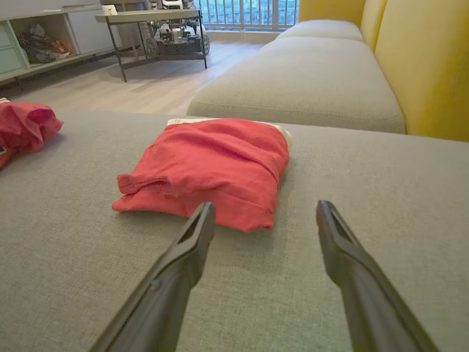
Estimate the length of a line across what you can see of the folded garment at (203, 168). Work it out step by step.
Physical size ≈ 14.2 cm
Opposite edges: (141, 158), (279, 181)
Apparent size = √((279 - 141)² + (181 - 158)²) = 140 px
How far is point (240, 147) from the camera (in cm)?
24.4
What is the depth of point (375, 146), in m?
0.360
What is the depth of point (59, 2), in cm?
225.5
